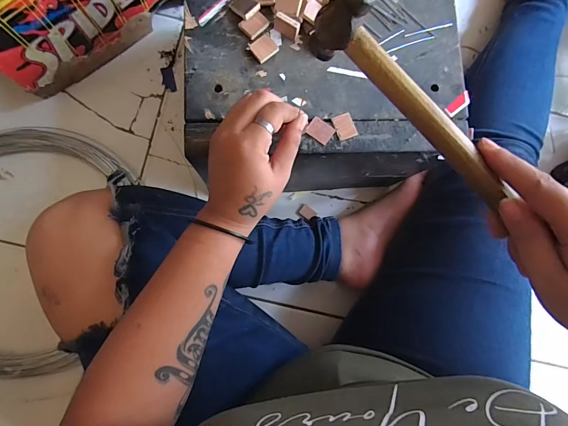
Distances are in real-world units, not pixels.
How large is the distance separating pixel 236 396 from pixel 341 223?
26.0 centimetres

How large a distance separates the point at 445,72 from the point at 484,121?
17.0 cm

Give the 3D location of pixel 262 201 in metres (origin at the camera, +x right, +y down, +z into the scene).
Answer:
(-0.018, -0.009, 0.290)

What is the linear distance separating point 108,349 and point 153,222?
5.64 inches

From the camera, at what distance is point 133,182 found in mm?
516

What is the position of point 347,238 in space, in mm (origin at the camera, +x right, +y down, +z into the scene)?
(88, 35, 483)

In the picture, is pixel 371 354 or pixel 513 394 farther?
pixel 371 354

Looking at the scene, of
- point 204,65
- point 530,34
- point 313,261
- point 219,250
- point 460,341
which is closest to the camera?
point 219,250

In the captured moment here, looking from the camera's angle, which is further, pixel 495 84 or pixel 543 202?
pixel 495 84

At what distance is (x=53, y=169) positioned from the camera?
0.51 m

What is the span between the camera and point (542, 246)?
0.21 meters

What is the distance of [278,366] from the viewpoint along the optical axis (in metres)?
0.37

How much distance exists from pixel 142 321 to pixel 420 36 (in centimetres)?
37.6

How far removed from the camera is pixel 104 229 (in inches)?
14.01

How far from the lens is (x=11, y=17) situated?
38.3 cm

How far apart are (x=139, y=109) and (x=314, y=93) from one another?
0.32 m

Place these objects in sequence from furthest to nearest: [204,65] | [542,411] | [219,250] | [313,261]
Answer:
[313,261], [204,65], [219,250], [542,411]

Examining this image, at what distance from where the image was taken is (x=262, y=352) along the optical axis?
0.38 meters

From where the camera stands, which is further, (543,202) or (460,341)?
(460,341)

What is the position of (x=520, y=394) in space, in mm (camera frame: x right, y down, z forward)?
(142, 109, 213)

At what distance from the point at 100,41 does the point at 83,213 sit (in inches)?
11.16

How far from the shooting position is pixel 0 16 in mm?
373

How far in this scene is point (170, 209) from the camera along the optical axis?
1.293 ft
